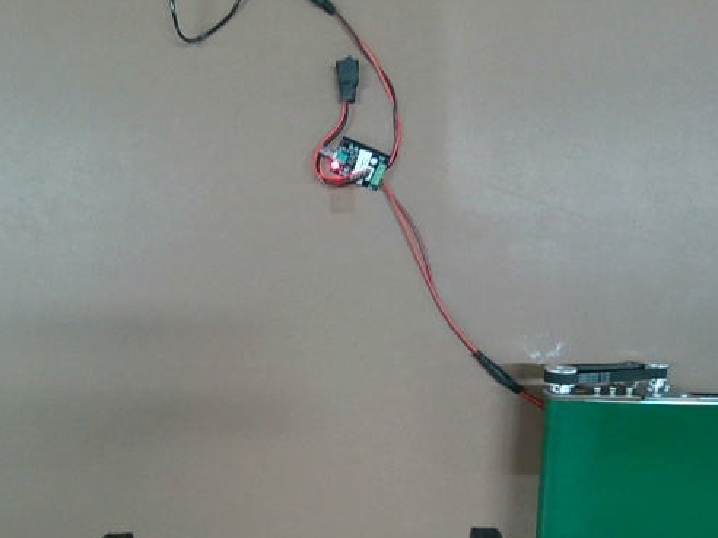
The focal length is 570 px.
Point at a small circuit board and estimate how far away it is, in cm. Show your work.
Location: (358, 159)
Edge pixels: (335, 152), (383, 174)
Size in pixels = √((383 - 335)² + (174 - 152)²) = 53 px
Physical size ≈ 4.9 cm
Depth = focal length × physical size / size in pixels = 570 × 4.9 / 53 = 52.7 cm
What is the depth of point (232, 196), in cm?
54.7
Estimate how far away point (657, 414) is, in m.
0.499
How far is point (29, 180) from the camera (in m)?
0.549
